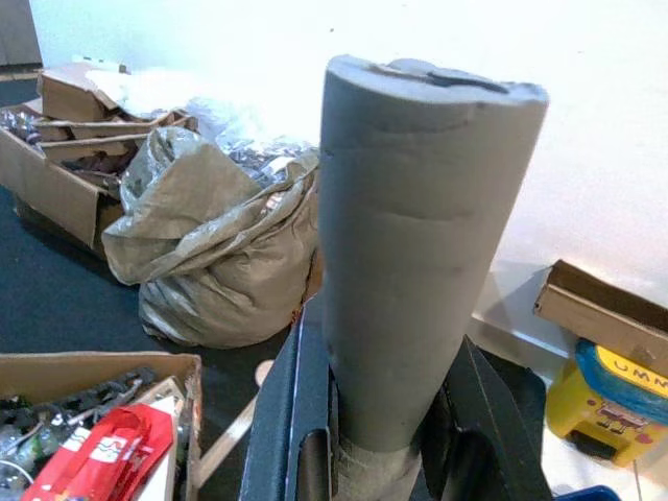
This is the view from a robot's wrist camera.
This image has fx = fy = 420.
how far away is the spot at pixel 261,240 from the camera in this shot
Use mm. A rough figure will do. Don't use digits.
Nine hundred forty-two millimetres
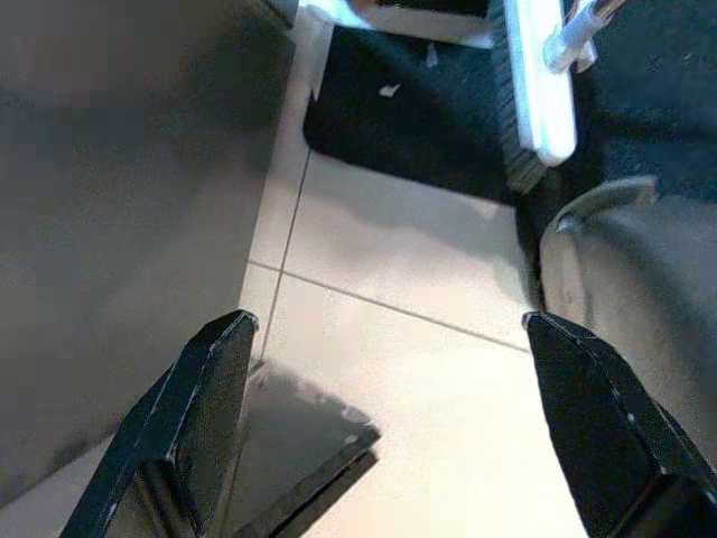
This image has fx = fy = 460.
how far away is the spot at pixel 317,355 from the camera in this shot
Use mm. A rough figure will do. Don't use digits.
Six hundred ninety-five millimetres
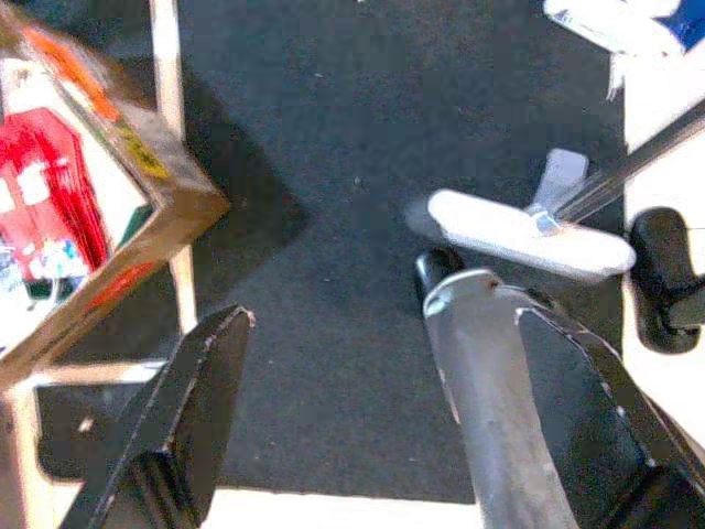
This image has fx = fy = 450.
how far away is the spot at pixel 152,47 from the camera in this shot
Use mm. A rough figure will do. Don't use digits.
Six hundred sixty-two millimetres
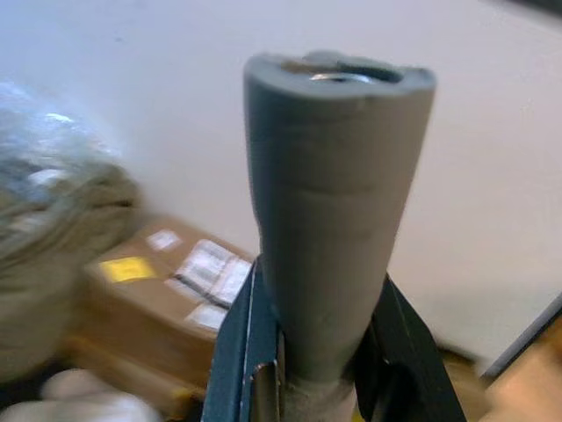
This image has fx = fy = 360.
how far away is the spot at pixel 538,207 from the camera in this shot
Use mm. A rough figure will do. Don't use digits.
Seven hundred fifty-nine millimetres
